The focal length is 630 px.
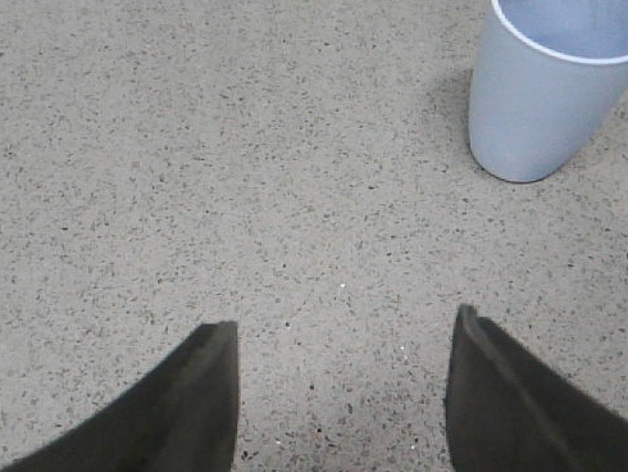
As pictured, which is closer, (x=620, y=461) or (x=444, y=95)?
(x=620, y=461)

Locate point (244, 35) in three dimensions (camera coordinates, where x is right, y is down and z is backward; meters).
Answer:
(-0.046, -0.133, -0.415)

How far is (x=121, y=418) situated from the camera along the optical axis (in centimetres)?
8.4

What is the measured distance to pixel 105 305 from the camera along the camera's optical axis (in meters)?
0.314

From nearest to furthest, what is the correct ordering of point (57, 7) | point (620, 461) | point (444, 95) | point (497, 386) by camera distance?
point (620, 461)
point (497, 386)
point (444, 95)
point (57, 7)

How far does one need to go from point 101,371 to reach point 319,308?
0.105 metres

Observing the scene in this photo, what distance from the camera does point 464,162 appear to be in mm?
362

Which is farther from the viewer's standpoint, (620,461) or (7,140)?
(7,140)

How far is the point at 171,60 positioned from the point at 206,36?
0.031 metres

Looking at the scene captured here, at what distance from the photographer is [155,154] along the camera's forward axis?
0.363 meters

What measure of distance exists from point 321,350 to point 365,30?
229 millimetres

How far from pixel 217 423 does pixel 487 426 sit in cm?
4.3

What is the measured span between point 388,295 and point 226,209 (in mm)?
100

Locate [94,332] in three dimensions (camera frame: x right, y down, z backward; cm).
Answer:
(-10.4, 4.6, -30.7)

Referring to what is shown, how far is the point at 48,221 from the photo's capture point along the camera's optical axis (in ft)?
1.113

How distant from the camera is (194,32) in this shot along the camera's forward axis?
0.416 m

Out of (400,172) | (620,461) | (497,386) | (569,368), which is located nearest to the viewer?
(620,461)

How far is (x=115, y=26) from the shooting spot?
0.418m

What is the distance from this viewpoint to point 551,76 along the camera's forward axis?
268 millimetres

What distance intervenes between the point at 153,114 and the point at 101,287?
0.375 feet

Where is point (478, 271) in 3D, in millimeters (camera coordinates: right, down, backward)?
(86, 18, -325)

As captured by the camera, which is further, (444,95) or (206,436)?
(444,95)

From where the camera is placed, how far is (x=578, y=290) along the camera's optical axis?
0.320 metres
